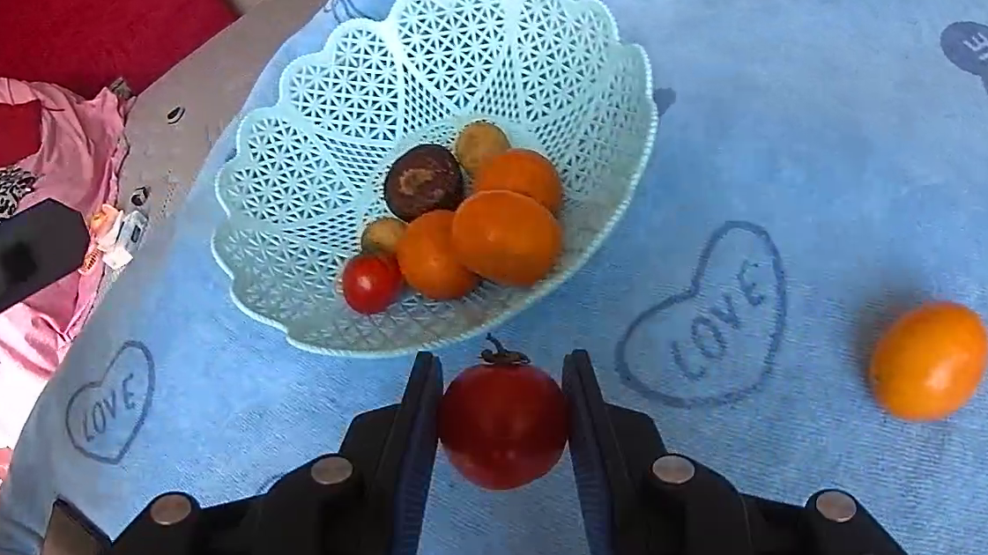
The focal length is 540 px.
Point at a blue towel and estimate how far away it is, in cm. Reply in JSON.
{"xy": [905, 107], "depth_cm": 20.8}
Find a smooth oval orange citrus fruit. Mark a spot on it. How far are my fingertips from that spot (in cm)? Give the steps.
Where the fingertips would meet: pixel (506, 378), depth ≈ 12.9 cm
Smooth oval orange citrus fruit: pixel (504, 233), depth ≈ 19.5 cm
Forward = object depth − fingertip depth = 19.5 − 12.9 = 6.6 cm
Right of the fingertips ≈ 0.0 cm
Down from the fingertips ≈ -3.5 cm
Total distance = √(forward² + right² + down²) = √(6.6² + 0.0² + (-3.5)²) = 7.5 cm
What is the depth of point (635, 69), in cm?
22.4
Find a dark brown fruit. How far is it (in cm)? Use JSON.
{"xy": [426, 178], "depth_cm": 25.3}
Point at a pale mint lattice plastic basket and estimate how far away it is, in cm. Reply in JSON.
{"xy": [538, 62], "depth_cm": 28.5}
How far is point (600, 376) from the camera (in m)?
0.192
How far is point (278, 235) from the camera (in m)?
0.261
